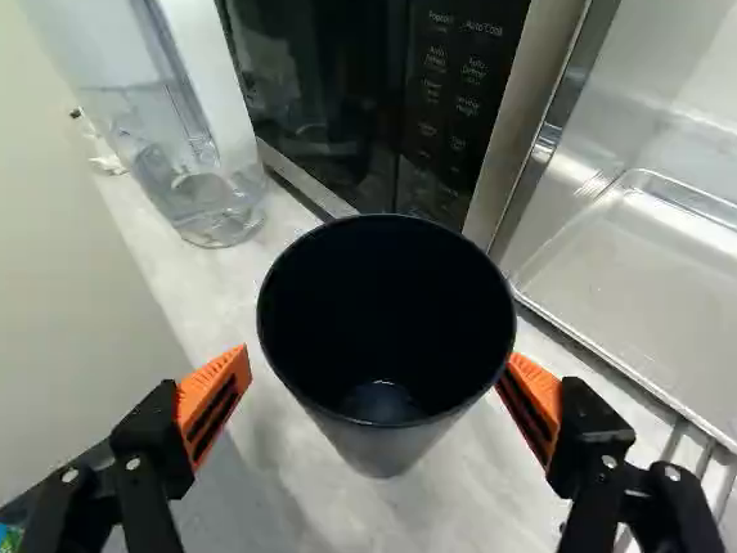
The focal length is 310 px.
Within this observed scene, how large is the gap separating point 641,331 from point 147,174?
1.491 ft

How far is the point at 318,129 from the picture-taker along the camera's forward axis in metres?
0.271

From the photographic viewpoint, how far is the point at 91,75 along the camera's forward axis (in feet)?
0.661

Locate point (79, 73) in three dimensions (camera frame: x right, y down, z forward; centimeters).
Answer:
(-19.9, -13.9, 20.2)

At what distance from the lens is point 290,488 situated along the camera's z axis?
0.205 m

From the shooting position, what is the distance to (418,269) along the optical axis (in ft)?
0.487

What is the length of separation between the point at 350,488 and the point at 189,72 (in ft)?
0.935

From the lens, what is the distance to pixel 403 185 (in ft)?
0.734

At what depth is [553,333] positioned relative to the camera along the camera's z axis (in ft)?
0.869

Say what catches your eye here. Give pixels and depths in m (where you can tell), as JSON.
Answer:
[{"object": "clear-and-white pitcher", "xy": [188, 117]}, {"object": "black cup", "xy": [390, 444], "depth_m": 0.104}, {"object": "microwave", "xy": [329, 82], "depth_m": 0.229}]

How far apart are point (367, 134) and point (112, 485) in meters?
0.235

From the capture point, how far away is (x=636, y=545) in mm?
175

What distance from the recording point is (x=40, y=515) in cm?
8.2

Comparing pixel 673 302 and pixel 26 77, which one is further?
pixel 26 77

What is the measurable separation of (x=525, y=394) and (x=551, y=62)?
0.139 meters

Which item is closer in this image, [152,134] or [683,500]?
[683,500]

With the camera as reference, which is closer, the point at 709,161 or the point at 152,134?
the point at 152,134

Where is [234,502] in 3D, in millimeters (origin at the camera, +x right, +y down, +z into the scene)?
(-363, 610, 795)
